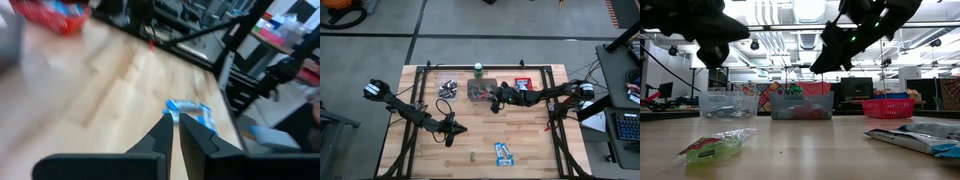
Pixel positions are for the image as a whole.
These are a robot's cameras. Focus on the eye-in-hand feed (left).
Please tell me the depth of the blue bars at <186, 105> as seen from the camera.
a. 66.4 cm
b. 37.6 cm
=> b.
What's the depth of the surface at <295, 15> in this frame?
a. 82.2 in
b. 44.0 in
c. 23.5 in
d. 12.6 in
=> a.
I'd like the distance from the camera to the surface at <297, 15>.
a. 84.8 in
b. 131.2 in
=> a.
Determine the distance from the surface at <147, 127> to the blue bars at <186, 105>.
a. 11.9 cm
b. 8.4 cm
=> a.
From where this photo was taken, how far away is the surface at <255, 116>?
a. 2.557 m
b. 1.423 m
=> a.
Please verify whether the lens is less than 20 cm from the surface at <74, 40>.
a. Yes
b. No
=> b.
